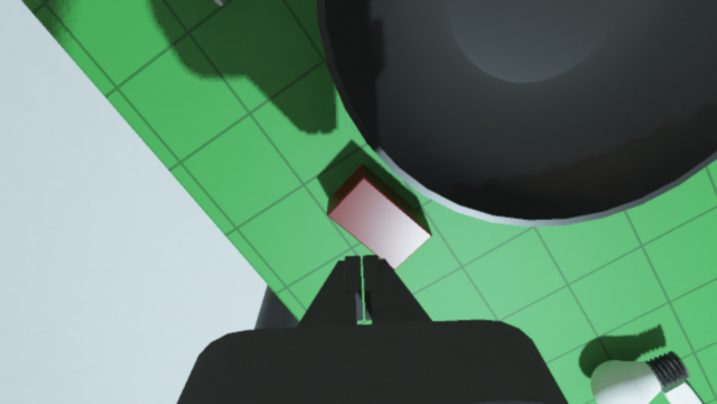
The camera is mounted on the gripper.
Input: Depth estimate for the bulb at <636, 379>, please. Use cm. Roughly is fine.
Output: 27 cm
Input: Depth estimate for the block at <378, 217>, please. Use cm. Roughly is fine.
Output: 23 cm
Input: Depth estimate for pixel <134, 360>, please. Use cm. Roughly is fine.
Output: 137 cm
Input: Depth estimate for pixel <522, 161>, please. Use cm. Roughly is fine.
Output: 22 cm
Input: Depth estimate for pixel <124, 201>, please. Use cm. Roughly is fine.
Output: 118 cm
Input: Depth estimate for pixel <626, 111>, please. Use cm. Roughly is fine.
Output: 22 cm
